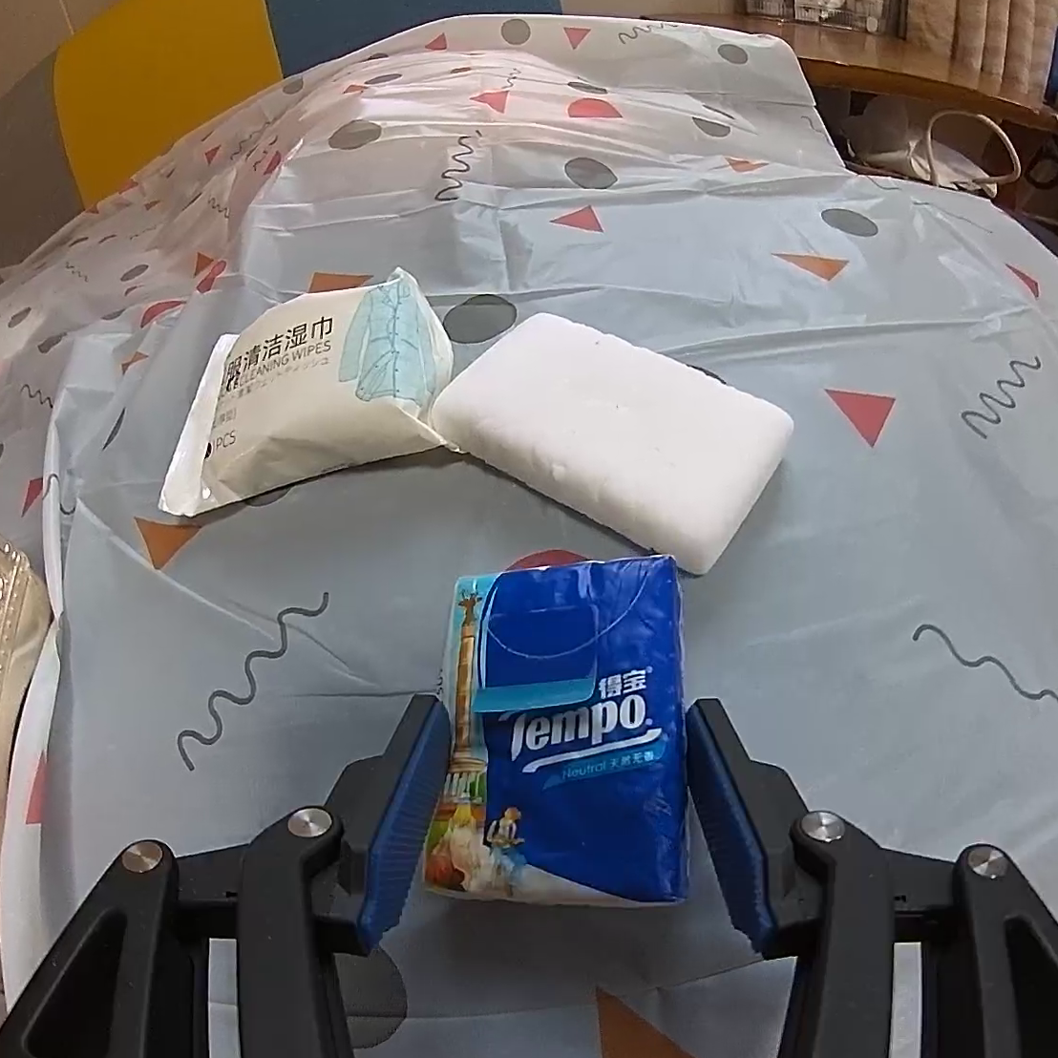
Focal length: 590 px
(1) Would the blue Tempo tissue pack at 564,662 make it through a 2.6 inches-wide passage? True or false?
Solution: true
(2) How much distance separates the camera from the white sponge at 623,433?
Solution: 6.3 inches
(3) Compute the norm of the vector from the white sponge at 623,433 to the blue Tempo tissue pack at 564,662.
Solution: 2.8 inches
